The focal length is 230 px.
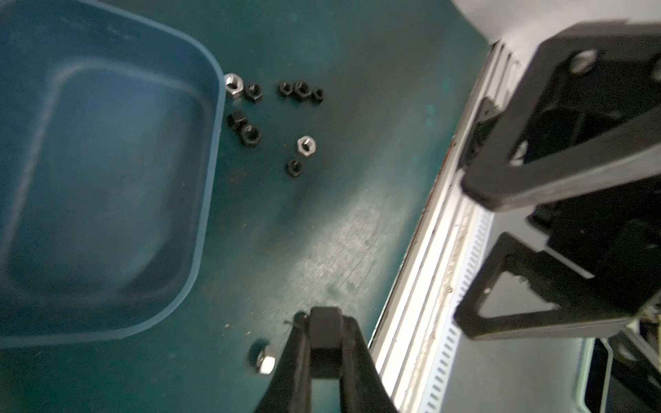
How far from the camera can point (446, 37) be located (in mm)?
492

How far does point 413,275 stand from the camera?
1.157ft

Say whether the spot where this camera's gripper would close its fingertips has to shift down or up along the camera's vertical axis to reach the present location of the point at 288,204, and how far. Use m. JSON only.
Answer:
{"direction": "up", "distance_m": 0.045}

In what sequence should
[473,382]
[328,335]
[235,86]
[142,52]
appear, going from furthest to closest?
1. [473,382]
2. [235,86]
3. [142,52]
4. [328,335]

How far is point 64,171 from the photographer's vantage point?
0.687 ft

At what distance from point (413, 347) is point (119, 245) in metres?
0.372

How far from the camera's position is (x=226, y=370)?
0.775ft

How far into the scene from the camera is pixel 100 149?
8.77 inches

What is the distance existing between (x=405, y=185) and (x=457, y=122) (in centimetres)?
19.7

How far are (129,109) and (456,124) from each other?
0.509 meters

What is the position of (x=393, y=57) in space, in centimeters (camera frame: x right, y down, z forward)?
(11.9, -23.9, 41.4)

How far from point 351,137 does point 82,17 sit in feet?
0.980

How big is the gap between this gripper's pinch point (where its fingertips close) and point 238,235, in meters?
0.195

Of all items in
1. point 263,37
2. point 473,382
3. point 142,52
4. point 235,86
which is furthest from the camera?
point 473,382

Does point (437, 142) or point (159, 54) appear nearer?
point (159, 54)

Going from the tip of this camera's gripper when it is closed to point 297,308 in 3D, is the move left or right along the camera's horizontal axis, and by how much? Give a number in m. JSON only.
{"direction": "left", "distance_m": 0.035}

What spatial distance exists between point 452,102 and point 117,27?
0.510m

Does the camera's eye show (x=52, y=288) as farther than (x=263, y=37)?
No

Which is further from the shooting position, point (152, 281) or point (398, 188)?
point (398, 188)

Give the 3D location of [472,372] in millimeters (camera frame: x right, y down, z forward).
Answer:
(230, 255, 365)

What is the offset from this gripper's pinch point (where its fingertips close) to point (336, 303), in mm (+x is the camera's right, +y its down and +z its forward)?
(13, 73, 201)

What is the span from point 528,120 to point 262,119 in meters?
0.272

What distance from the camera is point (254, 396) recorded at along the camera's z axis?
24.3 cm

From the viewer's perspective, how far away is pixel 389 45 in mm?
415

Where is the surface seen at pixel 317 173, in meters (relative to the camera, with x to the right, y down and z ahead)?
(-0.013, -0.034, 0.315)

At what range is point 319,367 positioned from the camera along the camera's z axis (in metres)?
0.075

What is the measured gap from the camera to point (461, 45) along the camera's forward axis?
1.673ft
